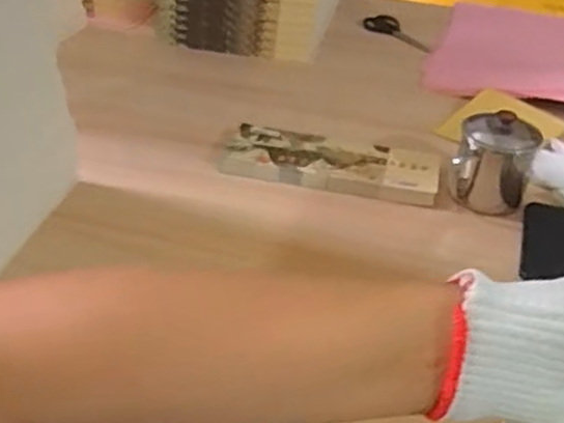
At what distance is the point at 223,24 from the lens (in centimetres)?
119.3

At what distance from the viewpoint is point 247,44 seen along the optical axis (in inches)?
47.56

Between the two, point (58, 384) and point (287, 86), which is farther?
point (287, 86)

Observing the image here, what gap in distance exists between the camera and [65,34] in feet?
4.17

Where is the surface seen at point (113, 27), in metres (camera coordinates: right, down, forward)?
(-0.299, -0.327, 1.308)

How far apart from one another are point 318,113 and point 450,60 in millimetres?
310

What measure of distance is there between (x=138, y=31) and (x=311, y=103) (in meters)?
0.41

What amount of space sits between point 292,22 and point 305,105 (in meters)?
0.18

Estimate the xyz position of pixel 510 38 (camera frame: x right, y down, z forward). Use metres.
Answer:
(0.411, -0.310, 1.322)

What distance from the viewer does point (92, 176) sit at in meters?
0.88

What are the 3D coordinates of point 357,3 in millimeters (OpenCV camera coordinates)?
(150, -414, 1464)

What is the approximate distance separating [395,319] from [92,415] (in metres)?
0.13

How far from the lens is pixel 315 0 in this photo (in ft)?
3.84

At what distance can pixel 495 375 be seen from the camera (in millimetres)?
298

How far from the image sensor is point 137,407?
30.1 centimetres

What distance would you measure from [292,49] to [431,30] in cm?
28.1

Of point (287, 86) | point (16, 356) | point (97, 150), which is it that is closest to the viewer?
point (16, 356)

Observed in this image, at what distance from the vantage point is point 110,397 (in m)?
0.30

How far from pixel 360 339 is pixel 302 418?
1.70 inches

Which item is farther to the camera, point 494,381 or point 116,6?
point 116,6

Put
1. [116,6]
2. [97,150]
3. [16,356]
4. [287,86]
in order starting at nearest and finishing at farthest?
[16,356] → [97,150] → [287,86] → [116,6]

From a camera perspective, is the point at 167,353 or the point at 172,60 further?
the point at 172,60

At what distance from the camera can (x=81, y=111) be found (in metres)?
1.03
